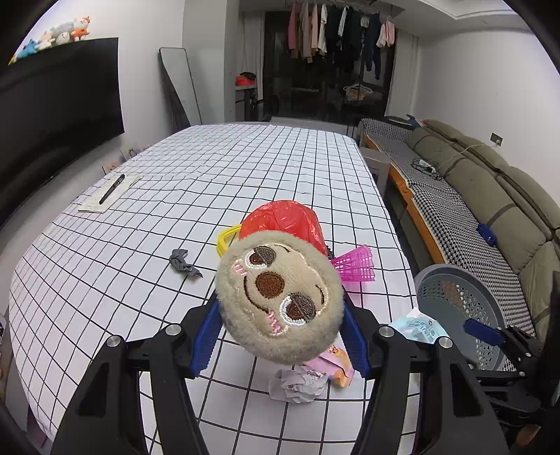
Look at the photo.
The pen at column 112, row 189 appears at a camera distance of 44.0cm.
Between the red plastic bag at column 280, row 218 and the crumpled paper ball at column 298, row 383, the greater distance from the camera belongs to the red plastic bag.
From the viewpoint of this photo, the spot at column 267, row 95 is 313.2cm away.
Measured point to point, the red plastic bag at column 280, row 218 and the checked tablecloth at column 244, row 167 are 38.6cm apart.
The estimated distance from the pen at column 112, row 189 to the crumpled paper ball at column 298, row 383 is 60.2cm.
The camera sees the spot at column 243, row 82 at a depth of 266.2cm.
Between the checked tablecloth at column 244, row 167 and the spot at column 234, row 272, the one that comes first in depth is the spot at column 234, row 272.
